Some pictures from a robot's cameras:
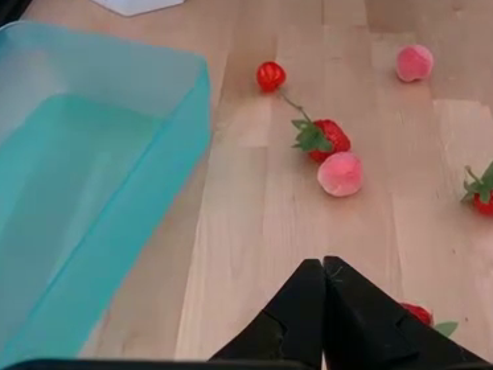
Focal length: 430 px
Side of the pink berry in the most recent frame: right.
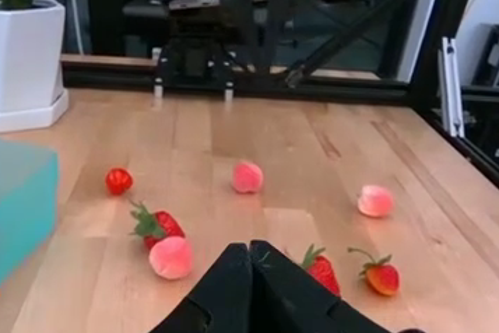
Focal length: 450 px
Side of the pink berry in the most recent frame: left.
